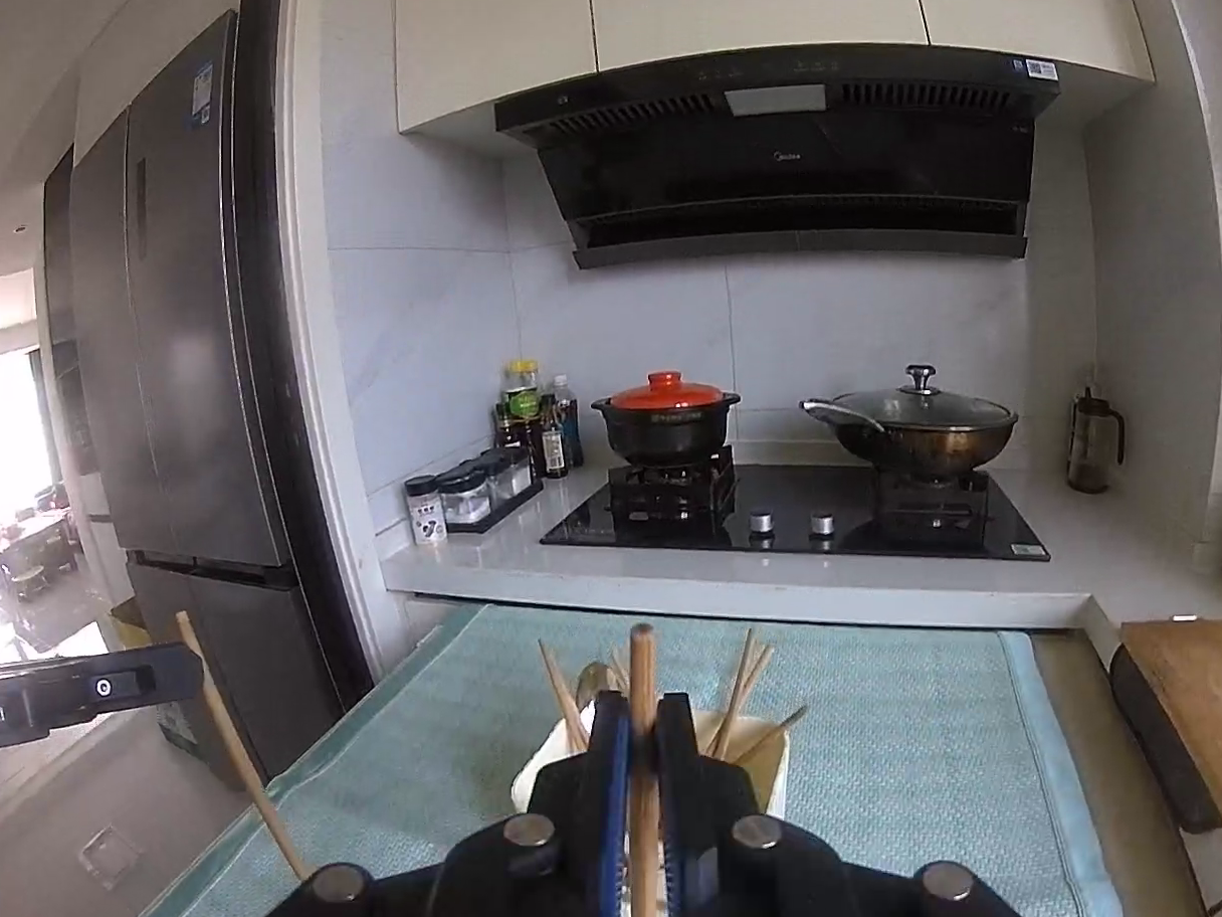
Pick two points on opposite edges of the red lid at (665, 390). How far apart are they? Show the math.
Actual span: about 16.2 cm
Endpoints: (627, 390), (722, 390)
Span in pixels = 722 - 627 = 95 px
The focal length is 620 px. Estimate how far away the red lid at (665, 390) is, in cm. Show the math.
Depth = focal length * actual span / span in pixels = 620 * 16.2 / 95 = 105.7 cm
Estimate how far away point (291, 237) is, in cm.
69.9
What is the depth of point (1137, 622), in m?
0.510
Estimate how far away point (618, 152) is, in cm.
94.4
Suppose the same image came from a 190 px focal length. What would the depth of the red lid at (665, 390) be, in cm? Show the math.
Depth = focal length * actual span / span in pixels = 190 * 16.2 / 95 = 32.4 cm
